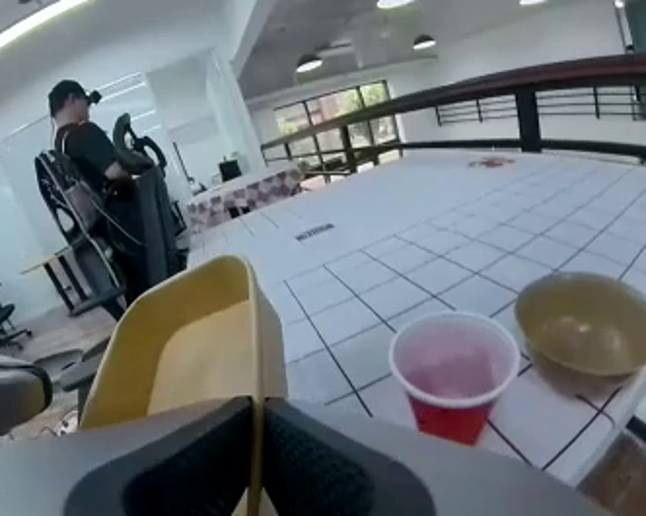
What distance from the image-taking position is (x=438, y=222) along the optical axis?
0.52m

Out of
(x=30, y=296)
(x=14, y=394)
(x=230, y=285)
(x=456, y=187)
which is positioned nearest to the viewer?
(x=14, y=394)

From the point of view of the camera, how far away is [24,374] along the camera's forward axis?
0.09 metres

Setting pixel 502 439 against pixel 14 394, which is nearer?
pixel 14 394

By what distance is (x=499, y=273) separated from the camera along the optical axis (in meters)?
0.34

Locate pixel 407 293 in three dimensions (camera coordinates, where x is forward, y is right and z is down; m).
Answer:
(0.361, 0.104, 0.043)

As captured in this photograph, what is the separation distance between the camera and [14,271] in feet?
8.41

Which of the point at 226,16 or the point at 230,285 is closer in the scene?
the point at 230,285

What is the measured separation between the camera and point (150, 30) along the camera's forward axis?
239.2 cm

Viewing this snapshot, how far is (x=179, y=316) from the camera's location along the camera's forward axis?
17.4 centimetres

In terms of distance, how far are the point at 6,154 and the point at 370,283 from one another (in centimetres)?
430.2

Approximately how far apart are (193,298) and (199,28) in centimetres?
378.2

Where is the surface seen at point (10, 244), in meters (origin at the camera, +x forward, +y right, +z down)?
(2.467, -3.953, -0.183)

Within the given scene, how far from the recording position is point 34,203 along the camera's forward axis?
249.1 cm

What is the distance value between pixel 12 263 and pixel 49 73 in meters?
2.50

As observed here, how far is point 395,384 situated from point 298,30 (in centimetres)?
625.6

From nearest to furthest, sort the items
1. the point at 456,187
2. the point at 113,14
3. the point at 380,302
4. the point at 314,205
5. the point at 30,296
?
1. the point at 380,302
2. the point at 456,187
3. the point at 314,205
4. the point at 113,14
5. the point at 30,296

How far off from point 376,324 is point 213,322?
199mm

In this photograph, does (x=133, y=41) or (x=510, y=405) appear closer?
(x=510, y=405)

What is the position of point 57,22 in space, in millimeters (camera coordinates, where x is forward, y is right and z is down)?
(1811, -2708, -2616)

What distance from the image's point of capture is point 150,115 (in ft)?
9.33

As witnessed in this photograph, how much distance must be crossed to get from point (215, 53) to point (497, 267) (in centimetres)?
365.9

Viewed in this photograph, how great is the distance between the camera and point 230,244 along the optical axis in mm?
727
